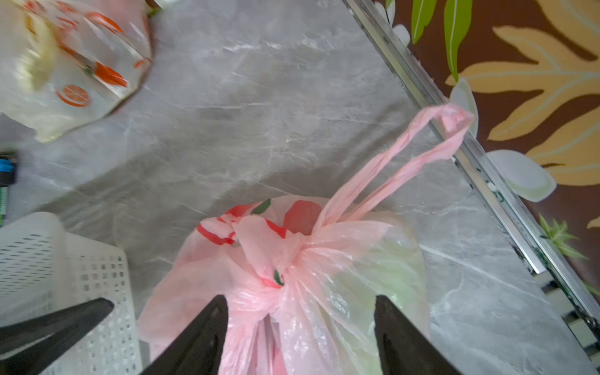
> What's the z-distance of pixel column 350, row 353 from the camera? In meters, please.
0.149 m
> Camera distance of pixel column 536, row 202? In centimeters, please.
25.1 cm
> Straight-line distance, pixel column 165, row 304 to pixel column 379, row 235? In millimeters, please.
184 mm
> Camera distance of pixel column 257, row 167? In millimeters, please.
300 mm
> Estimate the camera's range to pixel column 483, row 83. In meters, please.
0.247 m
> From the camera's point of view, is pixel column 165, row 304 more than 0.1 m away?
yes
